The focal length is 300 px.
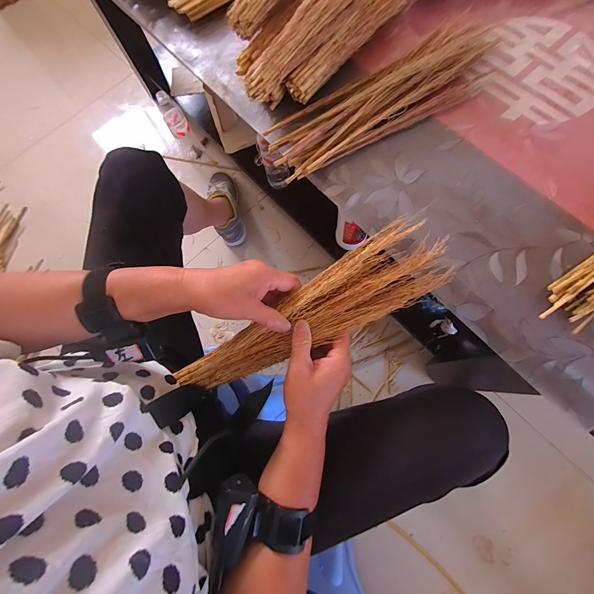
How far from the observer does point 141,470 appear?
0.250 m

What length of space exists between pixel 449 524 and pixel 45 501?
87.5cm

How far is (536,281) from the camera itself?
1.148 feet

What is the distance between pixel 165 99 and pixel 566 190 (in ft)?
3.057

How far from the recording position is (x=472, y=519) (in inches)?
28.50

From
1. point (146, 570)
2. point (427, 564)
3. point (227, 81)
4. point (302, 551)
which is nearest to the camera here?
point (146, 570)

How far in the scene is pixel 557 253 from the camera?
355mm

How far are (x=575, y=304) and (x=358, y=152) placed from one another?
317 millimetres

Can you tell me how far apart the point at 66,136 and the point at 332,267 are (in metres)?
1.406

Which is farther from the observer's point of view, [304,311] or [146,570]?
[304,311]

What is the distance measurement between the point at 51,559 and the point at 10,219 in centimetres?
127.7

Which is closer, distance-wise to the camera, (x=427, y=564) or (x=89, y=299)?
(x=89, y=299)

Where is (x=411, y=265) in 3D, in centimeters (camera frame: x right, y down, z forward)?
(11.2, -3.1, 29.4)

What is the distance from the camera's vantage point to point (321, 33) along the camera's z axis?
1.299 feet

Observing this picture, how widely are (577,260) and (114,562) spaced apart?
1.695 ft

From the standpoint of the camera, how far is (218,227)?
856mm

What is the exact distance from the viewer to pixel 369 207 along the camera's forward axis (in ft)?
1.292

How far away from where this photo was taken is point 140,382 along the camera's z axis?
13.24 inches

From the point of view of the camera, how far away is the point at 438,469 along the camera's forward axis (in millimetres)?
322

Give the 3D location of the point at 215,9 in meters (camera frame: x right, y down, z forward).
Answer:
(-0.136, -0.481, 0.499)

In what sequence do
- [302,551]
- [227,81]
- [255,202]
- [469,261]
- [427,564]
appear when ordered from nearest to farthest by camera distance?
[302,551] → [469,261] → [227,81] → [427,564] → [255,202]

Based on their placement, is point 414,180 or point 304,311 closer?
point 304,311

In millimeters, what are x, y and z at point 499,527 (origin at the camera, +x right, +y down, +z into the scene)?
(472, 539, 697)
